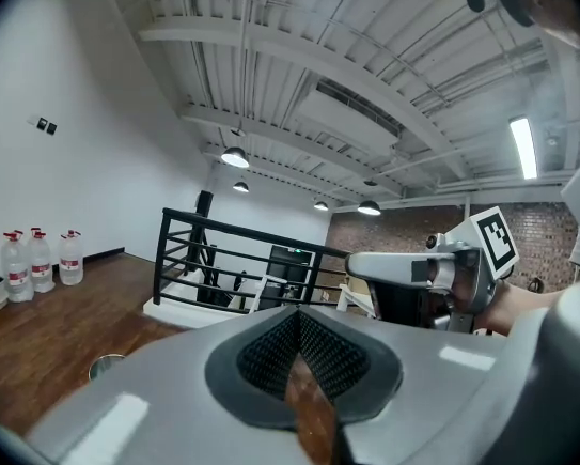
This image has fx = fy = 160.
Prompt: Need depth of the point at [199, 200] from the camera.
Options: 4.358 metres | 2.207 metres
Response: 2.207 metres

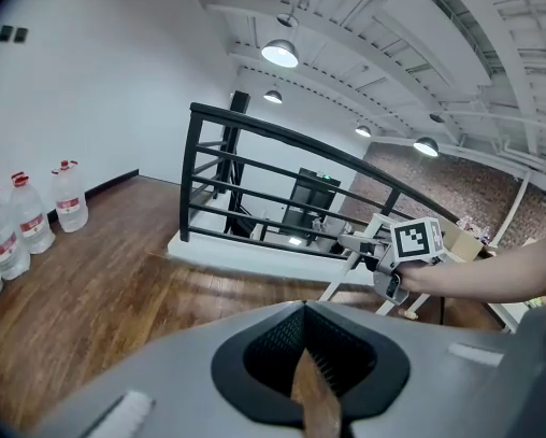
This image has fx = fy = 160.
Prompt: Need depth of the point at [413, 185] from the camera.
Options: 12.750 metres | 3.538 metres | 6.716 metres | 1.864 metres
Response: 3.538 metres

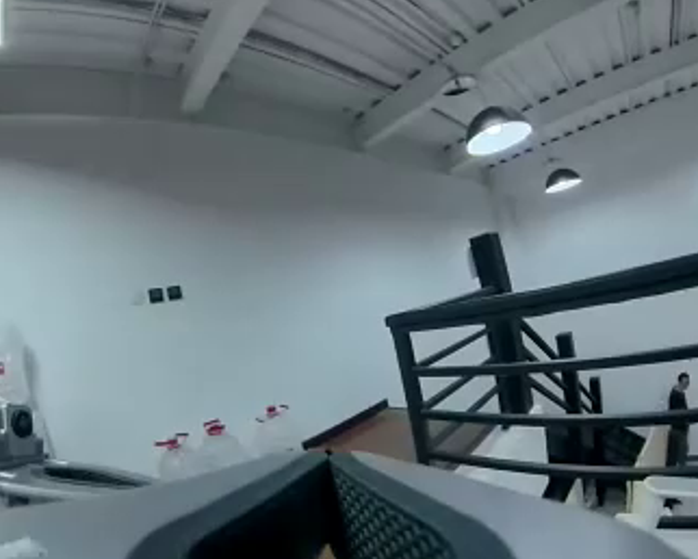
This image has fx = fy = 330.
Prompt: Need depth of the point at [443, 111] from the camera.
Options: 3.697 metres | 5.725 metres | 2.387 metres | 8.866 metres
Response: 3.697 metres

